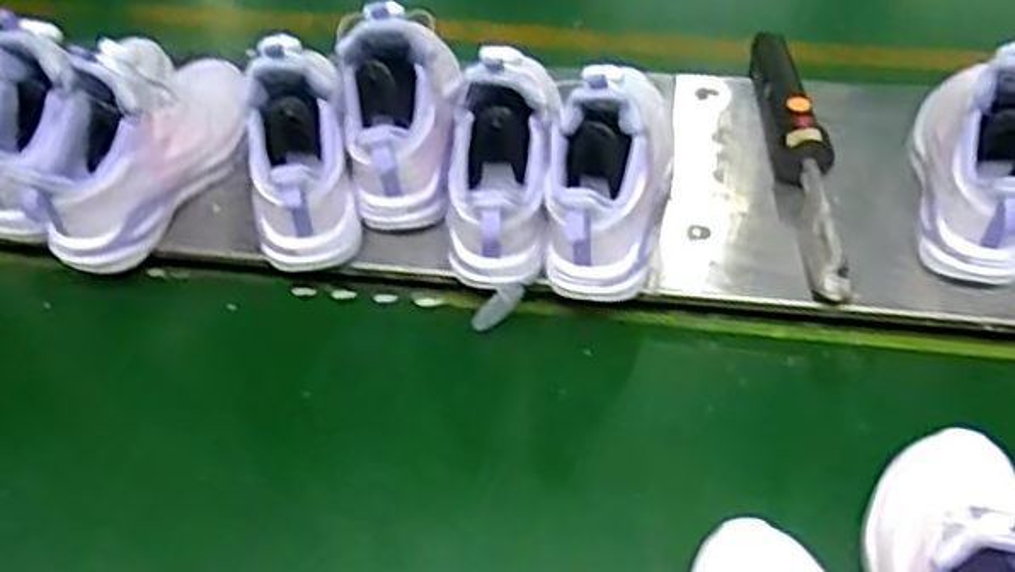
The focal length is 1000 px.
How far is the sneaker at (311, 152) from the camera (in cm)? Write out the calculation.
Edges: (279, 33), (316, 270)
Real size parallel to the image plane ≈ 17.2 cm
Size in pixels = √((316 - 279)² + (270 - 33)²) = 240 px
Distance = focal length · real size / size in pixels = 1000 · 17.2 / 240 = 71.7 cm
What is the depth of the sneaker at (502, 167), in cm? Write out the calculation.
Edges: (514, 48), (486, 289)
Real size parallel to the image plane ≈ 16.9 cm
Size in pixels = √((514 - 486)² + (289 - 48)²) = 243 px
Distance = focal length · real size / size in pixels = 1000 · 16.9 / 243 = 69.5 cm
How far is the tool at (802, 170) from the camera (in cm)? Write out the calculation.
Edges: (771, 33), (839, 304)
Real size parallel to the image plane ≈ 21.0 cm
Size in pixels = √((839 - 771)² + (304 - 33)²) = 279 px
Distance = focal length · real size / size in pixels = 1000 · 21.0 / 279 = 75.3 cm
